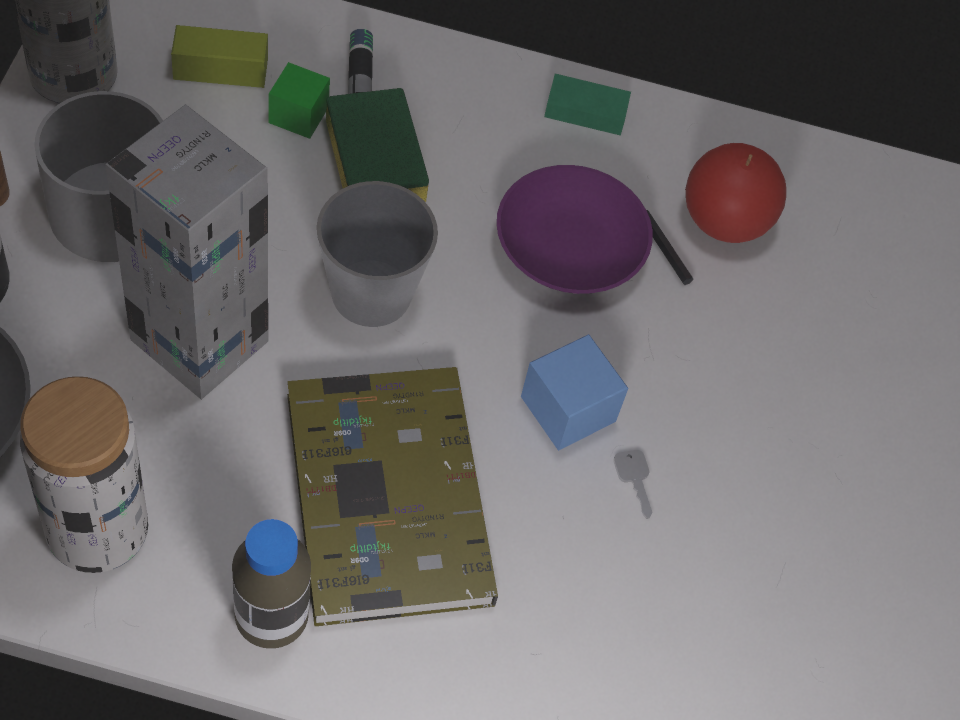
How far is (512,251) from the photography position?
1.172 m

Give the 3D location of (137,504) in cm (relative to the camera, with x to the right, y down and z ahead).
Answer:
(-20.9, 8.8, 98.8)

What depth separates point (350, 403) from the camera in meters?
1.090

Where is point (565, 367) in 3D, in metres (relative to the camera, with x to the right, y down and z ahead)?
(0.058, 0.005, 1.088)

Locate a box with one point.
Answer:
(192,248)

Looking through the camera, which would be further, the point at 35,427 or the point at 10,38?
the point at 10,38

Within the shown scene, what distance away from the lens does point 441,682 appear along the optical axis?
1015 mm

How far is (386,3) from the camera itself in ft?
8.354

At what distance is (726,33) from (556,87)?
4.632ft

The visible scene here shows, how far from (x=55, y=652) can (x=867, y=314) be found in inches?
24.51

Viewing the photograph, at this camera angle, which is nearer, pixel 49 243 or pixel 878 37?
pixel 49 243

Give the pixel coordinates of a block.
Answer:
(573, 392)

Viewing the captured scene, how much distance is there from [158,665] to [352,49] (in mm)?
511

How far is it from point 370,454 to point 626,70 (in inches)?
61.98

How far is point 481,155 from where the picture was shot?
123.6cm

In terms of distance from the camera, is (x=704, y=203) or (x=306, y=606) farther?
(x=704, y=203)

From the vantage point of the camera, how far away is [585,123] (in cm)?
125.8

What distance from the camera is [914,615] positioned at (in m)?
1.075

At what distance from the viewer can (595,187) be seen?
1212mm
